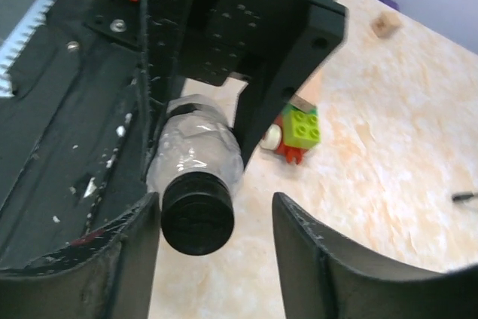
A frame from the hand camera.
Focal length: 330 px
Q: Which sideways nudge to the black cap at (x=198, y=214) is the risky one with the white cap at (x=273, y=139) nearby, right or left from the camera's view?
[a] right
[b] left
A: a
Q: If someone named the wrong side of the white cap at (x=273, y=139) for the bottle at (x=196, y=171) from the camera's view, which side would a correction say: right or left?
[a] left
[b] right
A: a
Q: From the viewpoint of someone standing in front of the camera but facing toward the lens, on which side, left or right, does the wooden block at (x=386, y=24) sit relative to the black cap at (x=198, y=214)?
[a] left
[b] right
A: a
